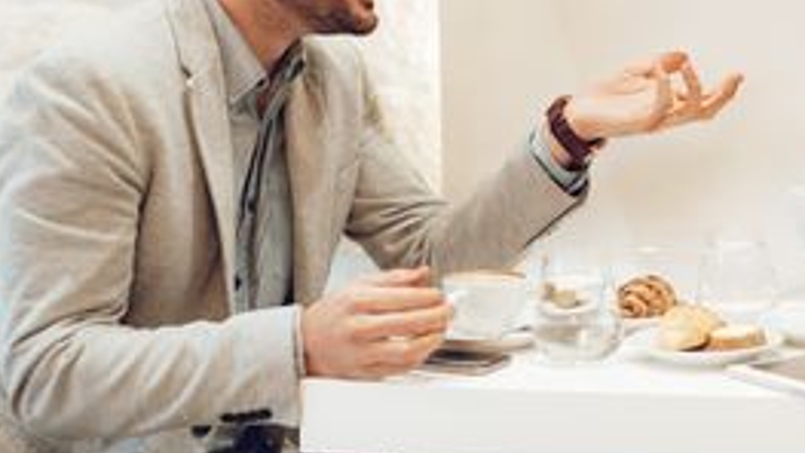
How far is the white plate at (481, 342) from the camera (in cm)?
167.6
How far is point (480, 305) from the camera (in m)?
1.68
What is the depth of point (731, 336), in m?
1.62
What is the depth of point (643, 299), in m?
1.88
